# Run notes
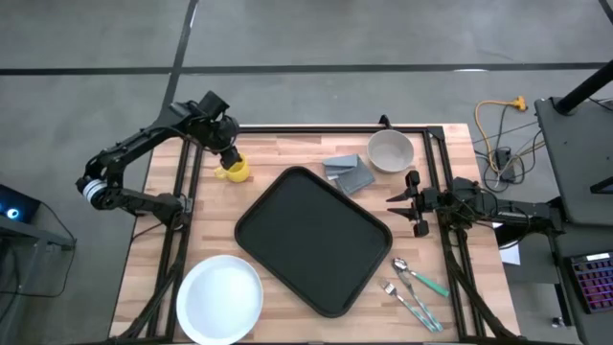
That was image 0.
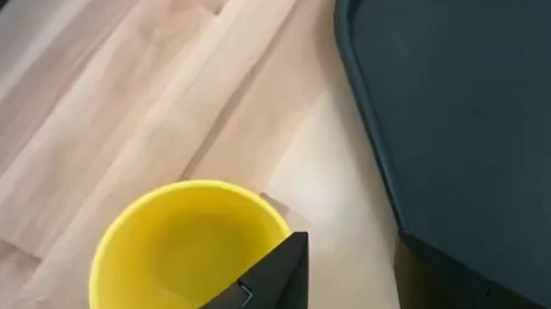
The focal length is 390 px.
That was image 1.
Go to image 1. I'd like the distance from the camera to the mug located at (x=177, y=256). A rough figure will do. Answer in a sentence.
I'd say 10 in.
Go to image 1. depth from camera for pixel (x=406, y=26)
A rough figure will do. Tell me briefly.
12 in.
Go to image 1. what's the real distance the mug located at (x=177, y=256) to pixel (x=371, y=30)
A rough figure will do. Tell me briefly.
Roughly 9 in.
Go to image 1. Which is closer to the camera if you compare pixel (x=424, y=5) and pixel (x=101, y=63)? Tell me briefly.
Closer: pixel (x=101, y=63)
